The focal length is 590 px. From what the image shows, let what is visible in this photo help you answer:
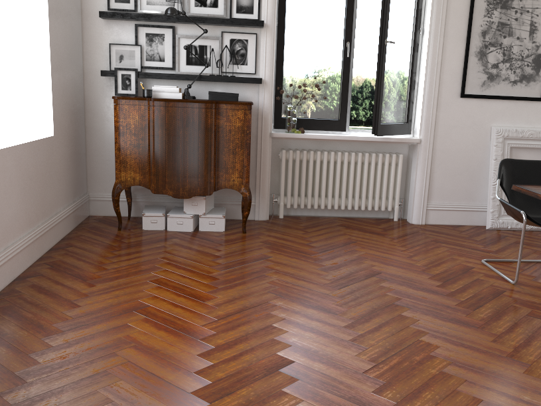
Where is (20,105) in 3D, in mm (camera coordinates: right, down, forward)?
(-1998, -774, 4827)

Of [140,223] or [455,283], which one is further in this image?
[140,223]

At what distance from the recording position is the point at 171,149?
208 inches

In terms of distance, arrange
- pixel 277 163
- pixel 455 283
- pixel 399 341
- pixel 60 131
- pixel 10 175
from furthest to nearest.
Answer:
pixel 277 163, pixel 60 131, pixel 455 283, pixel 10 175, pixel 399 341

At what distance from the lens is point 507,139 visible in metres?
6.09

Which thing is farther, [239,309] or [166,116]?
[166,116]

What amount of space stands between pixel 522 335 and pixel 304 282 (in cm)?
148

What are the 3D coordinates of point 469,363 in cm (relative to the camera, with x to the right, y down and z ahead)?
(102, 82, 295)

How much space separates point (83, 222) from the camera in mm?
5734

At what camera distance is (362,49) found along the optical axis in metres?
9.16

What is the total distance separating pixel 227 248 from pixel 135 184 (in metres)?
1.09

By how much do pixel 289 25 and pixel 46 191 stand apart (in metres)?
2.94

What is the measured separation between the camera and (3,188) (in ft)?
12.6

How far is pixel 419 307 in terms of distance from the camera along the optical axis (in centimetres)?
373

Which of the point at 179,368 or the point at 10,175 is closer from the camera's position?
the point at 179,368

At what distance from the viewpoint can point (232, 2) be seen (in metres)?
5.70

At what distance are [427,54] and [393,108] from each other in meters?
0.63

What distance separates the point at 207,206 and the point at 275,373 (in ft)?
9.81

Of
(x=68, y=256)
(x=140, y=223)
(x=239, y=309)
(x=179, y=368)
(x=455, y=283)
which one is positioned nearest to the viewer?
(x=179, y=368)

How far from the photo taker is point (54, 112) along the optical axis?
4884 millimetres

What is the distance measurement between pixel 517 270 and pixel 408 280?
78cm

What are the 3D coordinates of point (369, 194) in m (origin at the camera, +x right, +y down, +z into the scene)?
(1.06, -0.09, 6.29)

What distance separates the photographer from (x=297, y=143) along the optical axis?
6.40m
